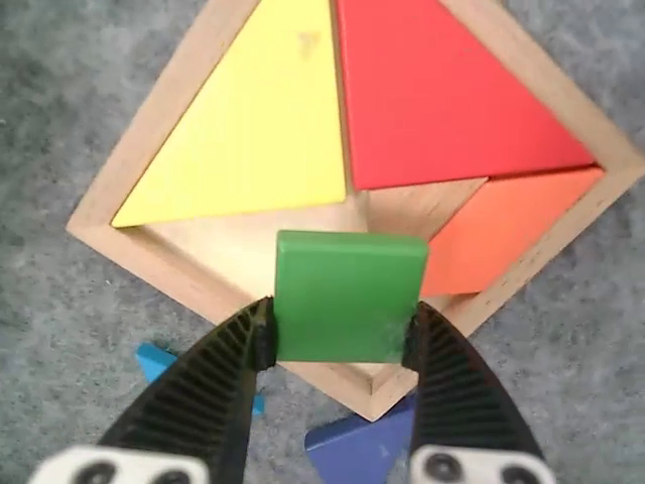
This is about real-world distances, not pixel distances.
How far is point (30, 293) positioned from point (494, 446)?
5.82 inches

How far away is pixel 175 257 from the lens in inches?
5.53

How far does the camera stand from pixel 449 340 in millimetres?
106

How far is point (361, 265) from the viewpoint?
111 millimetres

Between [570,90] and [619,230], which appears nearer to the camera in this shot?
[570,90]

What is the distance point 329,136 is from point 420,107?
0.026m

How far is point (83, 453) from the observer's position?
0.072 m

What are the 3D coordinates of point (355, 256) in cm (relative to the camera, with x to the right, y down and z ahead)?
(0.9, 0.5, 11.0)

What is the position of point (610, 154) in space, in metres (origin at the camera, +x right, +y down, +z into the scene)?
(0.084, -0.023, 0.131)

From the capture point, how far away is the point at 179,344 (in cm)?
16.2

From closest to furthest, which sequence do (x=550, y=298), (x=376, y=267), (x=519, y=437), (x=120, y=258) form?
1. (x=519, y=437)
2. (x=376, y=267)
3. (x=120, y=258)
4. (x=550, y=298)

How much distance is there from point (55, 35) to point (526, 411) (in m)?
0.204

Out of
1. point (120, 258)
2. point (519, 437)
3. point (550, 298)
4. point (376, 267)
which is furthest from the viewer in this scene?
point (550, 298)

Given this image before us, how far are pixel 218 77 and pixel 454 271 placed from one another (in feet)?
0.295

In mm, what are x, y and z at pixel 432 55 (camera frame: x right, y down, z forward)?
(30, -46, 118)

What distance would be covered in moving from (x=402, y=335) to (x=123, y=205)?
0.279ft

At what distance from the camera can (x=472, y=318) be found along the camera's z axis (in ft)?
0.497

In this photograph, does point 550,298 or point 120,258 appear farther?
point 550,298

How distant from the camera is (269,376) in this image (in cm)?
16.8

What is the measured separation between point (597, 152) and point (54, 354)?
0.615 ft

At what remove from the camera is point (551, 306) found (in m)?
0.163

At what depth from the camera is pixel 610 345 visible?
0.171 metres

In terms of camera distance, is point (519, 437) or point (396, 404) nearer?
point (519, 437)
